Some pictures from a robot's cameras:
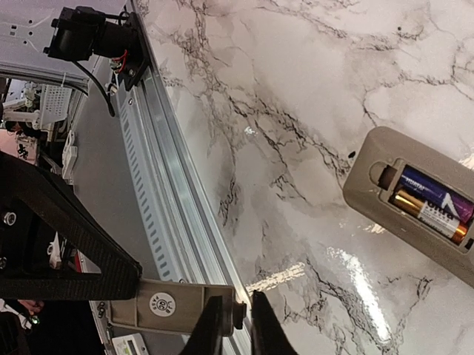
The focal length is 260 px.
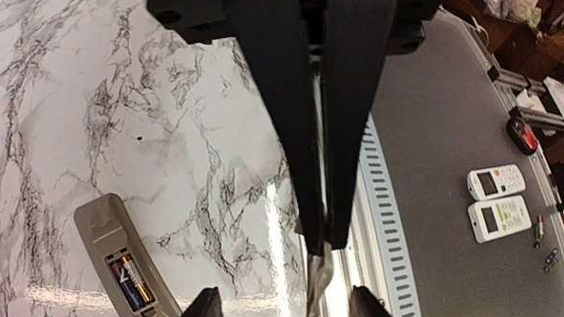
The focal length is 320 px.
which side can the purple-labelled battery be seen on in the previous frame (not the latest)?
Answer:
right
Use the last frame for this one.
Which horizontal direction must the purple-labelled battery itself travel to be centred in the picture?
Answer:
right
